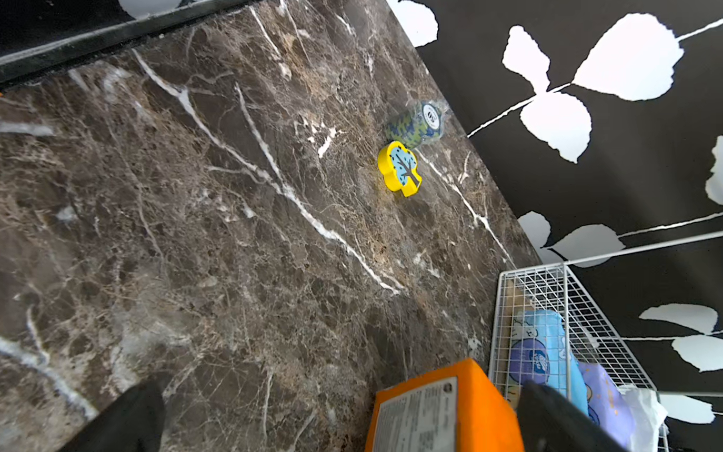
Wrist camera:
What's the distance from my viewpoint to the point at [245, 266], in centimetres? Digits only.
Answer:
24.5
please estimate depth for the point at [125, 235]
(Unit: centimetres) Digits only.
Answer:
19.9
i need the depth for the point at [92, 257]
(Unit: centimetres) Digits only.
Answer:
18.7
Estimate the distance from the camera to the point at [612, 289]. (Unit: centimetres) Digits only.
Answer:
60.9
Between the point at [426, 251] and the point at [163, 255], which is further from where the shot was taken?
Answer:
point at [426, 251]
How far is the point at [382, 176] from me, looking through this camera, in centimetres? Digits only.
Answer:
36.9
What's the distance between the point at [92, 257] and the point at [163, 255], in centimetres? Digits only.
Answer:
3.5
